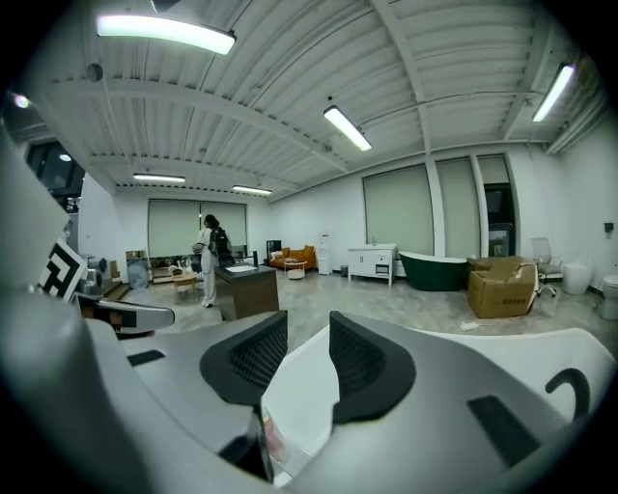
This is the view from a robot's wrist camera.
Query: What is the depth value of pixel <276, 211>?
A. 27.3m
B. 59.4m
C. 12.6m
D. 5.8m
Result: D
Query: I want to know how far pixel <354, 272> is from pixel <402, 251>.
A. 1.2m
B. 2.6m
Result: A
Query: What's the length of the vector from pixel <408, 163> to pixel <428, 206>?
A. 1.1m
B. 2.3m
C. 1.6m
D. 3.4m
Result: A
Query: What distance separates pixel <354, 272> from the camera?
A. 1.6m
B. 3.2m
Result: B
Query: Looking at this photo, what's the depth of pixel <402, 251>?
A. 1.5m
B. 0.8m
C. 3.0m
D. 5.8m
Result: C
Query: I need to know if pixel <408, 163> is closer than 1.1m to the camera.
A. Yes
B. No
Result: B
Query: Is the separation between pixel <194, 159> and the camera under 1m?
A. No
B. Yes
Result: A
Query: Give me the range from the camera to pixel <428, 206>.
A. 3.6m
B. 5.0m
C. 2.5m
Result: C
